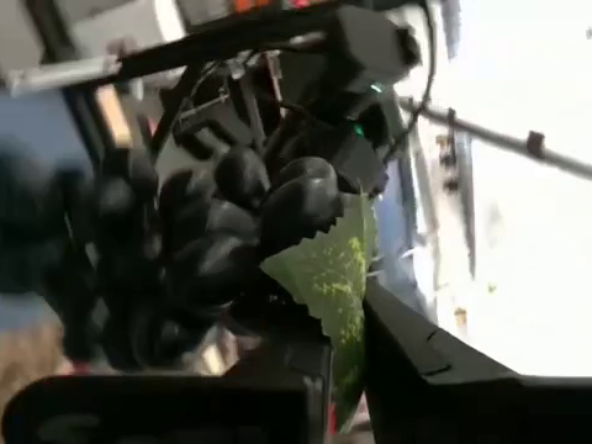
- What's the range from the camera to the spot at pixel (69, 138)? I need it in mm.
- It's roughly 629 mm from the lens.
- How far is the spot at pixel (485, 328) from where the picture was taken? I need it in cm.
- It's about 449.9 cm away.
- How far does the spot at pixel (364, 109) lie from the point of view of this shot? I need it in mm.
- Maybe 321 mm.
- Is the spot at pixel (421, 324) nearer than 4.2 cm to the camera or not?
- no
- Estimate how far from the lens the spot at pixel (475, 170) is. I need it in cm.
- 419.0 cm, roughly.
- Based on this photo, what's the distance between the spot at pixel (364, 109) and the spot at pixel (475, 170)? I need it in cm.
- Looks like 431.0 cm.
